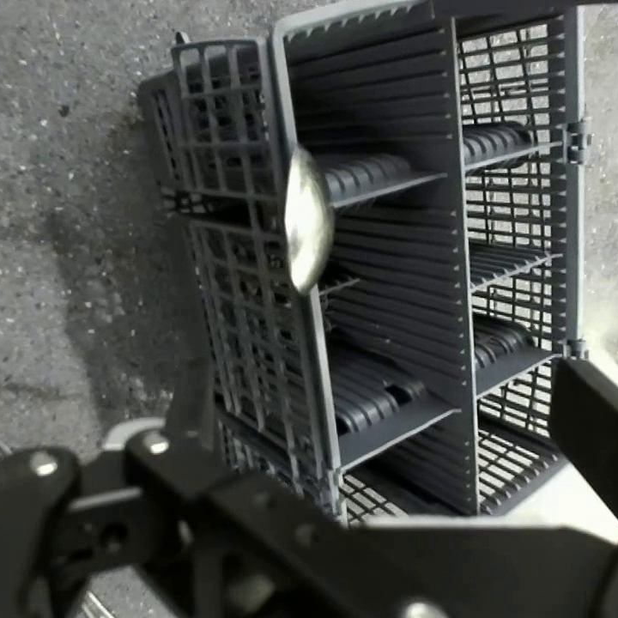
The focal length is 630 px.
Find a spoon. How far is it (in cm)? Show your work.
Position in the image: (306, 218)
Edges: (309, 154), (309, 288)
Apparent size = 288 - 154 = 134 px
Actual size ≈ 3.9 cm
Depth = focal length · actual size / apparent size = 630 · 3.9 / 134 = 18.3 cm
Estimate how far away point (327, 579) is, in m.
0.074
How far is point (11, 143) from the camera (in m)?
0.263
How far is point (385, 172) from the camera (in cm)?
24.5
